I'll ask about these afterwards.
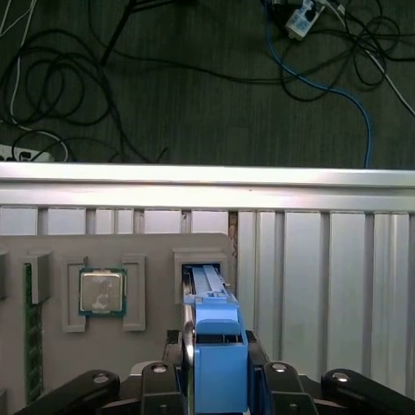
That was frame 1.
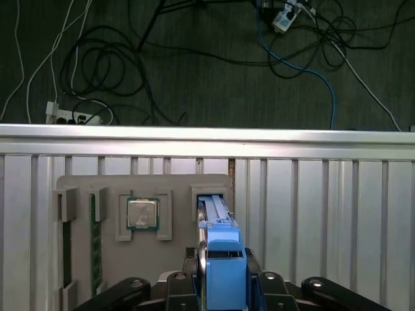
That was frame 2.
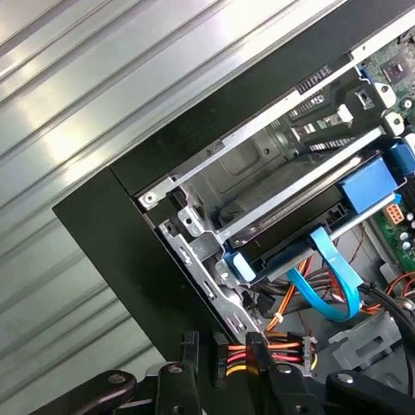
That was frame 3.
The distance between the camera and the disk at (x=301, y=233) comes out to 0.191 metres.
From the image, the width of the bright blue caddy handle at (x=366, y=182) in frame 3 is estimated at 0.027 metres.
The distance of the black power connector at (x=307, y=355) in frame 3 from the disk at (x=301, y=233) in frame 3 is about 0.064 metres.
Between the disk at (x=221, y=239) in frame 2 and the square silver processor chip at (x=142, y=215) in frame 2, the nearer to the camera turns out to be the disk.
